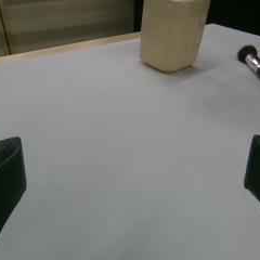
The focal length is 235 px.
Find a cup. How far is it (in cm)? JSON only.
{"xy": [173, 33], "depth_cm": 33.8}
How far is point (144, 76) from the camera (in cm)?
37.2
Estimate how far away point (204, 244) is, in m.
0.160
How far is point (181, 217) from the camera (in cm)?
17.6
